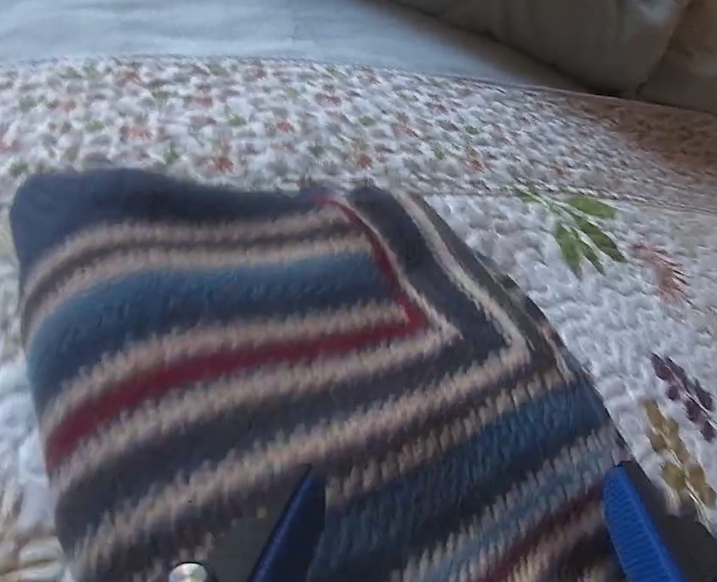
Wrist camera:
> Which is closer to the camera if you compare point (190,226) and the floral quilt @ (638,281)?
Checking point (190,226) against the floral quilt @ (638,281), the one with less depth is point (190,226).
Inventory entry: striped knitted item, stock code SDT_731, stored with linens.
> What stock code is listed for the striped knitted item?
The stock code listed is SDT_731.
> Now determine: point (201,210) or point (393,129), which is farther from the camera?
In terms of distance to the camera, between point (201,210) and point (393,129) the larger belongs to point (393,129).
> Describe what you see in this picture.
A striped knitted item in navy, blue, red and beige lies on a quilt with floral patterns, with the blue-tipped jaws of a gripper in the foreground.
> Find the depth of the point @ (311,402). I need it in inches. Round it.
Relative to the camera, the point @ (311,402) sits at a depth of 7 in.
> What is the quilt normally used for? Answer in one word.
Bedding
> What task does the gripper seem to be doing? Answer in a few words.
Handling or folding a knitted item
